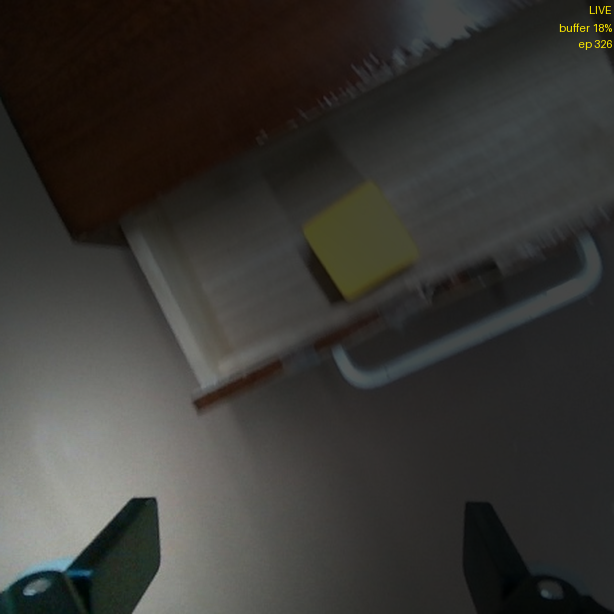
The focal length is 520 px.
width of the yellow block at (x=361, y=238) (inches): 1.9
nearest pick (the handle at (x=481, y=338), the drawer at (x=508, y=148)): drawer
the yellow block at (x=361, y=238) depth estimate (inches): 11.4
